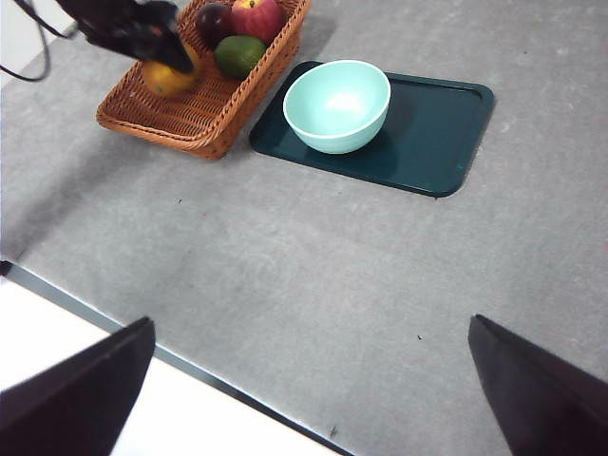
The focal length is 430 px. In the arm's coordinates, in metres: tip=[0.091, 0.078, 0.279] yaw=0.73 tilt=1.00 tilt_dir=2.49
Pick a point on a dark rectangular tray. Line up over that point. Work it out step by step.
Dark rectangular tray: at (446, 128)
Spot straight below the gripper: (402, 452)
Error right in the image ≈ 0.086 m
Error up in the image ≈ 0.324 m
Image right, in the arm's axes = (cos(yaw), sin(yaw)) = (cos(0.73), sin(0.73)) = (0.745, 0.667)
Image up, in the arm's axes = (-sin(yaw), cos(yaw)) = (-0.667, 0.745)
Move = error right × image right + error up × image up = 0.086 × (0.745, 0.667) + 0.324 × (-0.667, 0.745) = (-0.152, 0.299) m
Target = tip + move = (0.091, 0.078) + (-0.152, 0.299) = (-0.061, 0.377) m
Length of the move = √((-0.152)² + 0.299²) = 0.335 m
Lined up before the move (within 0.02 m)? 0.335 ≥ 0.02, so no
